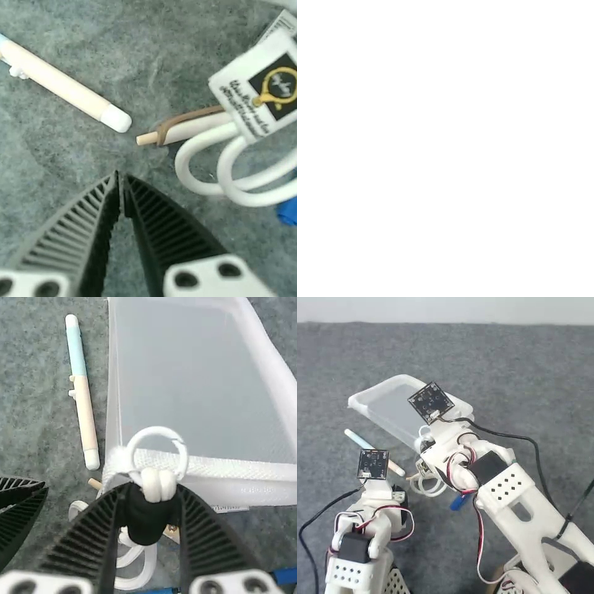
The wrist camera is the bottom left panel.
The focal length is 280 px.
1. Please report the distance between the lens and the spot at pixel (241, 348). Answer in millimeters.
303 millimeters
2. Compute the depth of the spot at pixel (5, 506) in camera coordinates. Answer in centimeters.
19.7 centimeters
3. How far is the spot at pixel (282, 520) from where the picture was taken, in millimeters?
246 millimeters
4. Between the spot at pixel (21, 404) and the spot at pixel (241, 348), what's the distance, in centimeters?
23.5 centimeters
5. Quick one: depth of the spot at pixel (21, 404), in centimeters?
27.6 centimeters
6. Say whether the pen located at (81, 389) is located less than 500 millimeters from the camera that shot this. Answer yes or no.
Yes
